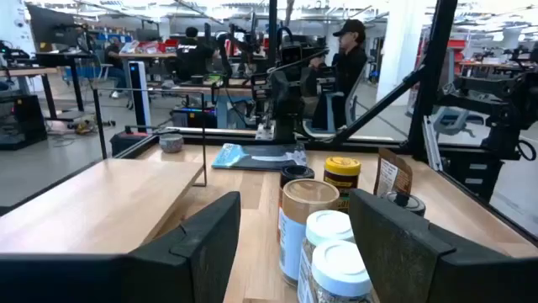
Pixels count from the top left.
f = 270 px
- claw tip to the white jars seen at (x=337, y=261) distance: 11.5 centimeters
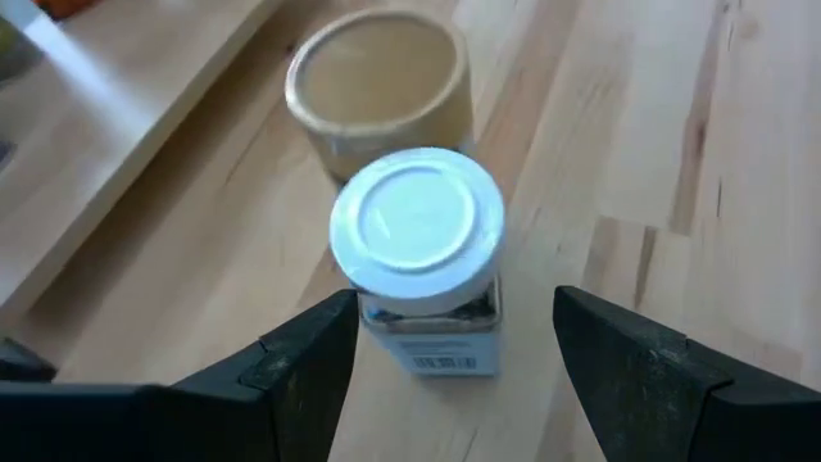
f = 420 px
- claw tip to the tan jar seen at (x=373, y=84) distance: 8.1 centimeters
